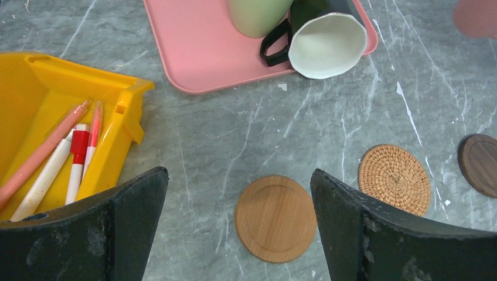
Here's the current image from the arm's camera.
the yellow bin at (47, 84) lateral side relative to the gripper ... Left
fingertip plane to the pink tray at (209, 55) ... 20.4 centimetres
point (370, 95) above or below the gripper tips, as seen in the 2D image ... Above
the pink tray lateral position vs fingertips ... Left 4.4 centimetres
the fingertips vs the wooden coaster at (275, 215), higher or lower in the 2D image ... Higher
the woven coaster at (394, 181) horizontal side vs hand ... Right
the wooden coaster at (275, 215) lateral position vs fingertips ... Right 3.5 centimetres
